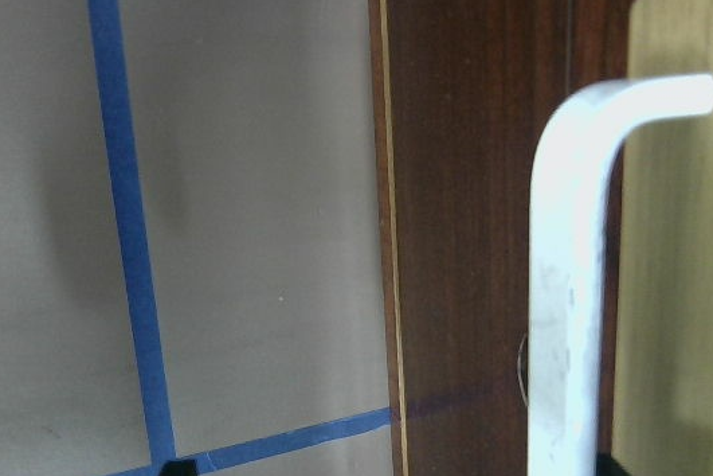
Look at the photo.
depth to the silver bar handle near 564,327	4.5 inches
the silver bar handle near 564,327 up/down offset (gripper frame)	1.9 inches up
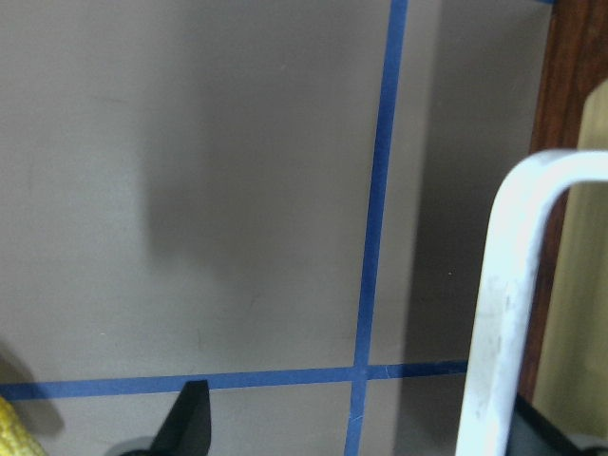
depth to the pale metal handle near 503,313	4.9 inches
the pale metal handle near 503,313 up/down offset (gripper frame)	1.5 inches up
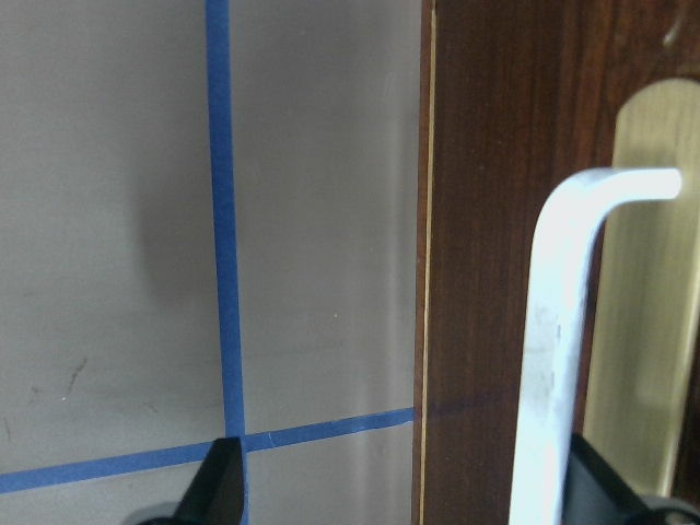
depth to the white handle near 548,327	5.1 inches
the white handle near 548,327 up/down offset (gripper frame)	1.7 inches up
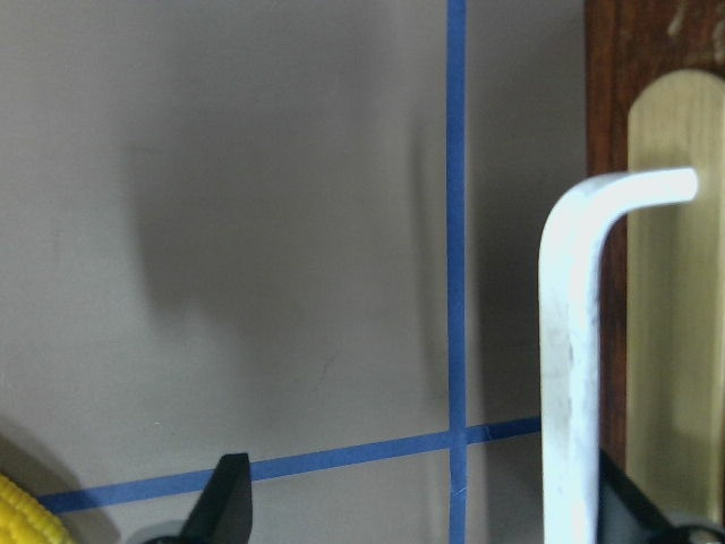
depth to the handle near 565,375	5.2 inches
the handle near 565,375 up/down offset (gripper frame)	1.4 inches up
